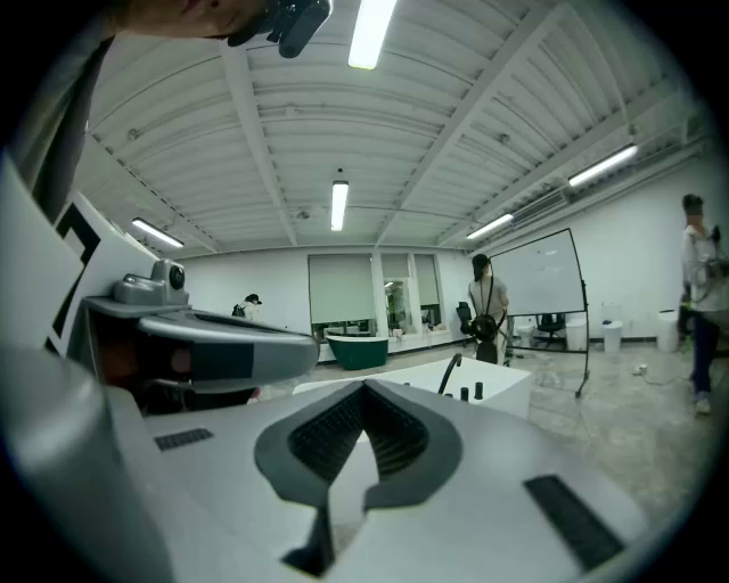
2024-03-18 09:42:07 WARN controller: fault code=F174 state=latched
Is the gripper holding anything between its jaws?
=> No, there is nothing held between the gripper's jaws.
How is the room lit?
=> The room is lit by bright, long light fixtures on the ceiling.
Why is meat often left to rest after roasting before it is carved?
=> Resting lets the juices settle back through the meat, so less runs out when it is cut.
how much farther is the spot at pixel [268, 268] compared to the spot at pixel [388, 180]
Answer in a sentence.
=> It's 1.33 m deeper.
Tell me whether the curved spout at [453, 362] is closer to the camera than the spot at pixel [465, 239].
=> yes
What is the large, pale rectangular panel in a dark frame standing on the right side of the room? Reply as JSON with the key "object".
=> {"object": "whiteboard"}
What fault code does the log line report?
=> The log line reports fault code F174.
